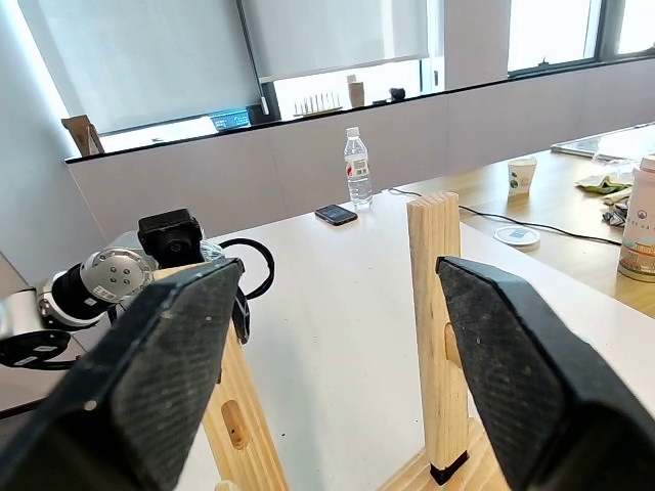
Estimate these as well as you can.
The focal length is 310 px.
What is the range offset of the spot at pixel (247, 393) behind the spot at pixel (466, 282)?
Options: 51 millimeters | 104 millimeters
104 millimeters
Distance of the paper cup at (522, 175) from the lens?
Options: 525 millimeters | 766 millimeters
766 millimeters
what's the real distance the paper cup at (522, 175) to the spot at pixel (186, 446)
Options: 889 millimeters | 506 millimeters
889 millimeters
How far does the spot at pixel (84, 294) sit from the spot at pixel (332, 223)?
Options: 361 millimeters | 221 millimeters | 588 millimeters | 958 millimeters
588 millimeters
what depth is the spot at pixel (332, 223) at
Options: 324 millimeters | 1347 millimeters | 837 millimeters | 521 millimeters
837 millimeters
